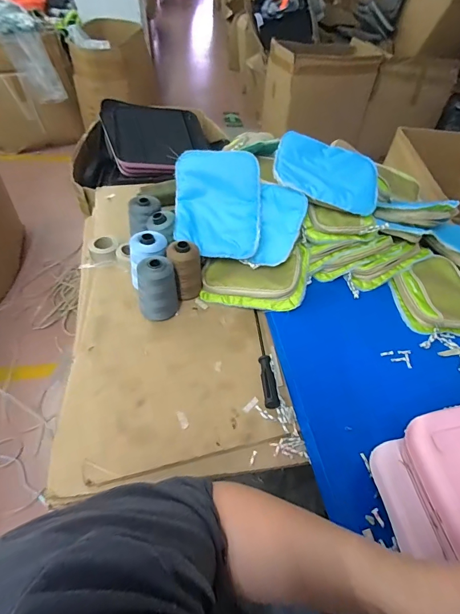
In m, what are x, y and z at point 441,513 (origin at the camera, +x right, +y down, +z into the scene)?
(0.218, 0.211, 0.344)

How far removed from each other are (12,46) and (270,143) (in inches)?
70.84

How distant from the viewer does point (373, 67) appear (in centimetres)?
185.4

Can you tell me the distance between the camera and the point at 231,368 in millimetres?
590

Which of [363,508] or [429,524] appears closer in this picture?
[429,524]

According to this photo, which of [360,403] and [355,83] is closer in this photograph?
[360,403]

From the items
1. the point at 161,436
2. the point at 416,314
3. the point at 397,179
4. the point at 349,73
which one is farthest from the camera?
the point at 349,73

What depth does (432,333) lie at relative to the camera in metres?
0.614

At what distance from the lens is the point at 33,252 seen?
5.355ft

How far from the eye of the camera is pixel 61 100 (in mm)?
1946

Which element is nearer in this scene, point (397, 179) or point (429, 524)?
point (429, 524)

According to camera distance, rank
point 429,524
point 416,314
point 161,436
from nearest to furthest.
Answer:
point 429,524 → point 161,436 → point 416,314

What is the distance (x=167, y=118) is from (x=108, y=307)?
29.94 inches

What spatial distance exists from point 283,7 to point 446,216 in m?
2.165

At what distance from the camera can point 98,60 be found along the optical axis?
1798 mm

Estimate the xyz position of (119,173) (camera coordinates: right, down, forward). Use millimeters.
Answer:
(-317, -394, 1001)

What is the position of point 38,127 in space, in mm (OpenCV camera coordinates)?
(-1139, -1078, 2075)

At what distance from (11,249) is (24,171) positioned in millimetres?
412

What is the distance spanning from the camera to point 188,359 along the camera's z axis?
0.594 meters

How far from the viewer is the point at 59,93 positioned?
1.887 m

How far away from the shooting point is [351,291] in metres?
0.682

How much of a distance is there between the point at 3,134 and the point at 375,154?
92.25 inches

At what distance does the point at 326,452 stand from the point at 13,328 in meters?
1.383
